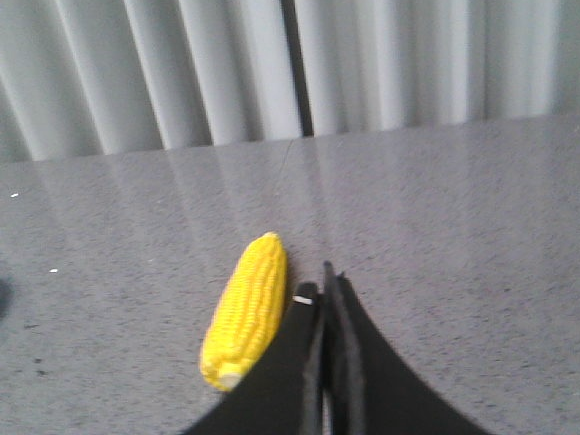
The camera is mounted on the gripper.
Prompt: The corn at (x=247, y=315) closer than 12 cm to the fingertips?
Response: no

